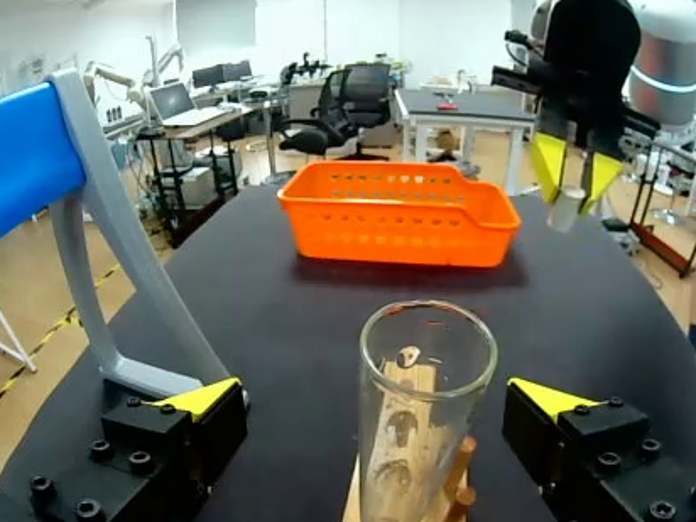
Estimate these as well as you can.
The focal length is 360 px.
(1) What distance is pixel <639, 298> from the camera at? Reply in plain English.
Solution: The distance between the lens and pixel <639, 298> is 1.1 ft.
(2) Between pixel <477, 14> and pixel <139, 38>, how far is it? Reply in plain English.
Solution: A string stretched from pixel <139, 38> to pixel <477, 14> would measure 16.8 ft.
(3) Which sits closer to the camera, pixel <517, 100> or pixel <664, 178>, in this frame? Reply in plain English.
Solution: Comparing pixel <517, 100> and pixel <664, 178>, the smaller distance from the camera belongs to pixel <664, 178>.
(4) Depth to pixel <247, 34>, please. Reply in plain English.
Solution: Relative to the camera, pixel <247, 34> sits at a depth of 15.4 ft.
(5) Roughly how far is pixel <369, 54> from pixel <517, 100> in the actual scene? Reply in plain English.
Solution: Pixel <369, 54> and pixel <517, 100> are 7.2 ft apart.
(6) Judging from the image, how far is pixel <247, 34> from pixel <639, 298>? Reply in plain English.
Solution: The distance from pixel <247, 34> to pixel <639, 298> is 19.7 ft.
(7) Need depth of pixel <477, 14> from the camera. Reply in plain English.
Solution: The estimated depth of pixel <477, 14> from the camera is 12.8 ft.
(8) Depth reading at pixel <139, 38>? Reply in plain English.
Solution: From where the picture was taken, pixel <139, 38> is about 13.6 ft away.
